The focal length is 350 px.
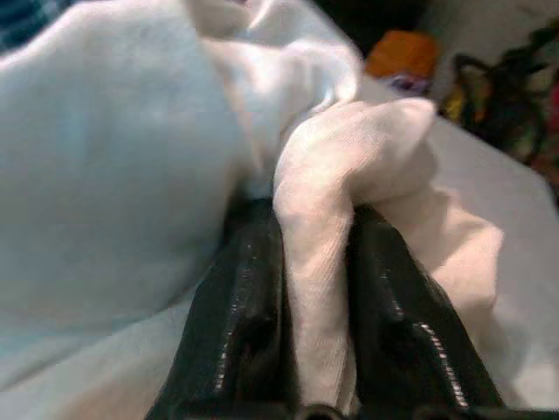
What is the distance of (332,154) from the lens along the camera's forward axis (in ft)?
0.25

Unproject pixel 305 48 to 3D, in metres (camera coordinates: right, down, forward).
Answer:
(0.008, -0.046, 0.104)

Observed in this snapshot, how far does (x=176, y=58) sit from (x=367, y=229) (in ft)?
0.17

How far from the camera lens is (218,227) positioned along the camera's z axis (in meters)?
0.08

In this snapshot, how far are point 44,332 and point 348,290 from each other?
65mm

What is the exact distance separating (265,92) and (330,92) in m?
0.02

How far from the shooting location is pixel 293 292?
67 mm

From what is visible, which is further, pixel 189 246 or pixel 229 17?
pixel 229 17

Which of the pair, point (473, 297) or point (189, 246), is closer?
point (189, 246)

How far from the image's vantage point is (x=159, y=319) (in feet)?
0.27

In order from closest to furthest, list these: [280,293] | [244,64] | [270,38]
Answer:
[280,293] < [244,64] < [270,38]

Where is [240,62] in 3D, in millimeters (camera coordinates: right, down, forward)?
(-9, -34, 84)

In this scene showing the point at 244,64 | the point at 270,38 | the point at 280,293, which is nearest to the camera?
the point at 280,293

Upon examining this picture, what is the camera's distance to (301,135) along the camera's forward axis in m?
0.08

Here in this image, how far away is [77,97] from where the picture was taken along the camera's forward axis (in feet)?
0.20

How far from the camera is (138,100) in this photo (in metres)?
0.07

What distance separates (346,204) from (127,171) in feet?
0.14

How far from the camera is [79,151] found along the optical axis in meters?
0.06

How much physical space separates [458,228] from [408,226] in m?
0.02

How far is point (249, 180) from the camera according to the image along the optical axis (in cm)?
8.3

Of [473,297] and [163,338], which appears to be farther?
[473,297]

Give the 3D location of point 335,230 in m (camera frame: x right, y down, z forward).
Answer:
(0.011, 0.005, 0.069)

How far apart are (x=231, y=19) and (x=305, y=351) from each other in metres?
0.09
